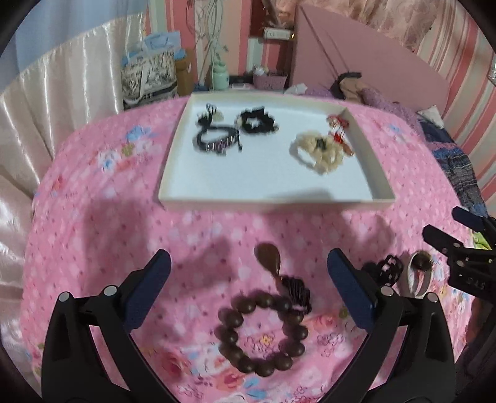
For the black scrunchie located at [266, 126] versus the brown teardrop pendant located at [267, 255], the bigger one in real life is the black scrunchie.
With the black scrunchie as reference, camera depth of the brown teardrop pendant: closer.
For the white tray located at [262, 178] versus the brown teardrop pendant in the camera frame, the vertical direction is up.
